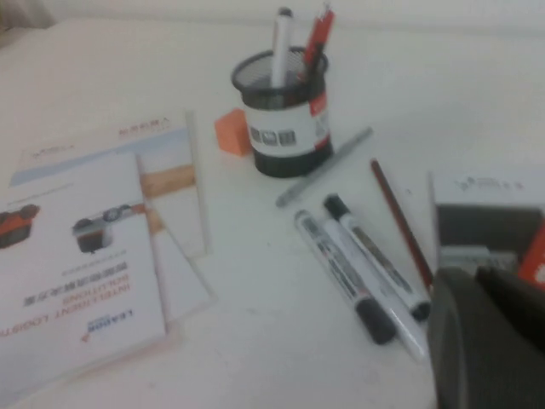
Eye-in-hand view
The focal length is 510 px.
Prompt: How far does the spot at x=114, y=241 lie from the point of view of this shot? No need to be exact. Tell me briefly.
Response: It's 20 inches away.

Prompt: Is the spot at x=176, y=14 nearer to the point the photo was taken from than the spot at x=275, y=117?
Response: no

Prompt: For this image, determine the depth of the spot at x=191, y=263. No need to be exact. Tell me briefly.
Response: The spot at x=191, y=263 sits about 18 inches away.

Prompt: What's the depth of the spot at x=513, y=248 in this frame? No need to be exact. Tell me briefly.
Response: Approximately 15 inches.

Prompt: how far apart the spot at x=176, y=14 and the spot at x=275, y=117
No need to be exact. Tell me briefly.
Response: roughly 24 inches

